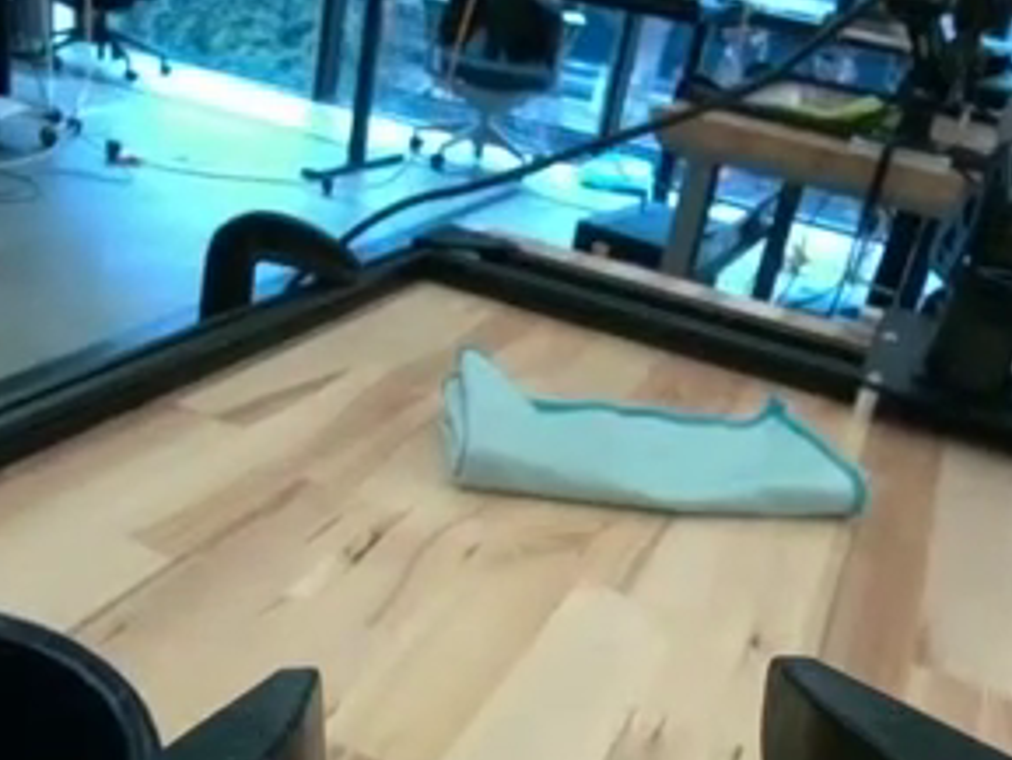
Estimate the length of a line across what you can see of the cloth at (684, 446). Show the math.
Actual size ≈ 21.1 cm
Opposite edges: (443, 416), (856, 468)
Apparent size = sqrt((856 - 443)^2 + (468 - 416)^2) = 416 px
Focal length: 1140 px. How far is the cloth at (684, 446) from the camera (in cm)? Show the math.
Depth = focal length * actual size / apparent size = 1140 * 21.1 / 416 = 57.8 cm
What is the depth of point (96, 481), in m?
0.472
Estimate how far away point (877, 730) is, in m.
0.088
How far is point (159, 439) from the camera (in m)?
0.515
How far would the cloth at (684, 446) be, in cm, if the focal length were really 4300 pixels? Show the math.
Depth = focal length * actual size / apparent size = 4300 * 21.1 / 416 = 218.1 cm
